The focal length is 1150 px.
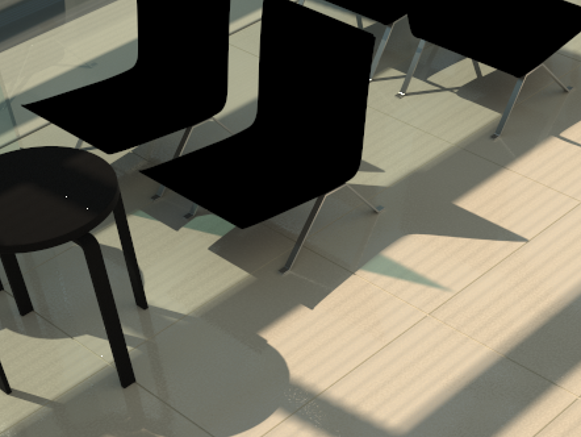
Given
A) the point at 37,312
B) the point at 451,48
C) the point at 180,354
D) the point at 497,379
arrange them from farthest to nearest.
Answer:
1. the point at 451,48
2. the point at 37,312
3. the point at 180,354
4. the point at 497,379

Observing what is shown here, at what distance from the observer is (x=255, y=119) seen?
597 centimetres

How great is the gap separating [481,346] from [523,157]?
1.51 metres

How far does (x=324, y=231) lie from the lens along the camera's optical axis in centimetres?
567

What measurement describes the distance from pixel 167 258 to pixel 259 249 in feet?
1.43

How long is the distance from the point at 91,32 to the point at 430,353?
291cm

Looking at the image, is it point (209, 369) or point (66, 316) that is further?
point (66, 316)

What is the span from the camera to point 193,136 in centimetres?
649

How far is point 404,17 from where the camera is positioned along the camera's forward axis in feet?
24.4

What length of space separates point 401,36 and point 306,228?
2210 millimetres

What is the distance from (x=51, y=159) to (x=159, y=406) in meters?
1.06

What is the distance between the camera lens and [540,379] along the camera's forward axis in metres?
4.66

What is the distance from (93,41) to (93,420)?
2691 mm

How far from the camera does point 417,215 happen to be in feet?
18.7

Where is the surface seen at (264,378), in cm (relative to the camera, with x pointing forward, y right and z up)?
(482, -11, -66)

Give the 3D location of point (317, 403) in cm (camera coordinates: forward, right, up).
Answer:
(467, 10, -74)

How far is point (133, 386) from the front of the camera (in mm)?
4859

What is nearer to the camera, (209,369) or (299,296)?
(209,369)

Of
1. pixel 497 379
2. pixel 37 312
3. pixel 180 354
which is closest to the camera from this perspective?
pixel 497 379

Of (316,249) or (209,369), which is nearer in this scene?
(209,369)

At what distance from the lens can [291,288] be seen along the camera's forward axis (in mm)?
5315

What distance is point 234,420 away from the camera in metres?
4.63

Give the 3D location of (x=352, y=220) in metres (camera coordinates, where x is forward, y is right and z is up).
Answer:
(5.72, 0.30, -0.01)
